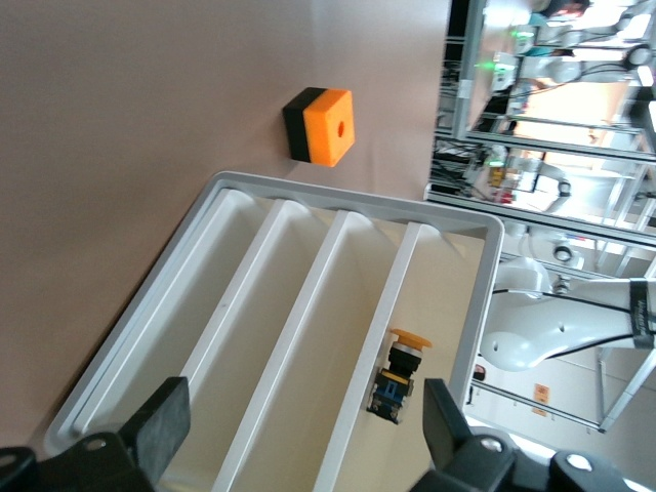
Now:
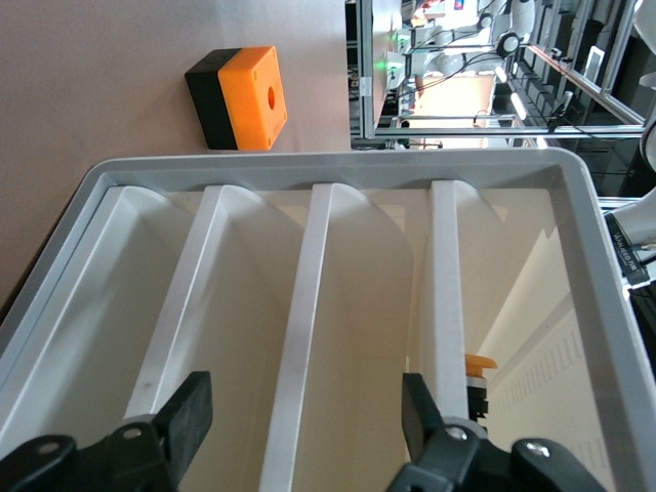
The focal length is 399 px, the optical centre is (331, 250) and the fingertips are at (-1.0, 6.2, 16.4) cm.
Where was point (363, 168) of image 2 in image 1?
[369, 206]
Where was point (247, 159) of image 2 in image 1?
[304, 186]
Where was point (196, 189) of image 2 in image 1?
[271, 198]
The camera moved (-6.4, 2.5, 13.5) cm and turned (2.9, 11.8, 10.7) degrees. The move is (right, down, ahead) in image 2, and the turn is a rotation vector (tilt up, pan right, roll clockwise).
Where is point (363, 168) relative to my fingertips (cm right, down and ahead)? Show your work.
Same point in image 1: (369, 206)
Lens distortion: small
With the camera's turn undone = (369, 206) rotated by (-2.9, -11.8, -10.7) degrees = (280, 228)
Parallax in x = 280 - 363 = -83 px
Pixels from centre = 280 - 331 = -51 px
Depth = (focal length * move right - pixels from centre * move ahead) / parallax = (399 * (-6.4) - (-51) * 13.5) / (-83) = (-2553.6 - (-688.5)) / (-83) = -1865.1 / (-83) = 22.5 cm
Right of the camera = (x - centre x) * depth / focal length = (363 - 331) * 22.5 / 399 = 1.8 cm
Down from the camera = (y - centre y) * depth / focal length = (168 - 250) * 22.5 / 399 = -4.6 cm
Offset = (right, down, depth) - fingertips = (1.8, -4.6, 22.5) - (-1.0, 6.2, 16.4) = (2.8, -10.8, 6.1) cm
Between the fingers? no
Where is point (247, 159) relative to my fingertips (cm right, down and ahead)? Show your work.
Same point in image 1: (304, 186)
Lens distortion: small
With the camera's turn undone = (304, 186) rotated by (-2.9, -11.8, -10.7) degrees = (210, 219)
Parallax in y = 219 - 159 = 60 px
Pixels from centre = 219 - 250 = -31 px
Depth = (focal length * move down - pixels from centre * move ahead) / parallax = (399 * 2.5 - (-31) * 13.5) / 60 = (997.5 - (-418.5)) / 60 = 1416 / 60 = 23.6 cm
Right of the camera = (x - centre x) * depth / focal length = (247 - 331) * 23.6 / 399 = -5.0 cm
Down from the camera = (y - centre y) * depth / focal length = (159 - 250) * 23.6 / 399 = -5.4 cm
Offset = (right, down, depth) - fingertips = (-5.0, -5.4, 23.6) - (-1.0, 6.2, 16.4) = (-4.0, -11.6, 7.2) cm
Between the fingers? no
